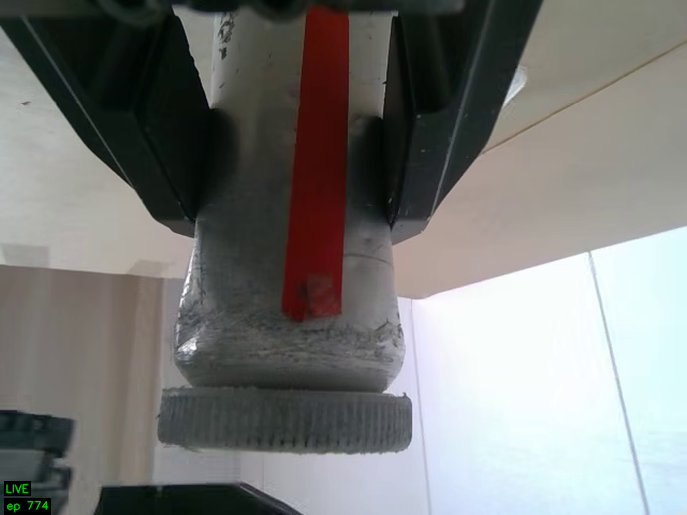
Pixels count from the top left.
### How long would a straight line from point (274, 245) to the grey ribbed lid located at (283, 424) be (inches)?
1

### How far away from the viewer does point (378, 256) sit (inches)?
3

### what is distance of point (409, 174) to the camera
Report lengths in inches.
3

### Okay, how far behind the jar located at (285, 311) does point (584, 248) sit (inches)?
23

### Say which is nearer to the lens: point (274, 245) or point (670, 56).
point (274, 245)

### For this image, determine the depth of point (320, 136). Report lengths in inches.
3

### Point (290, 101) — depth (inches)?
3

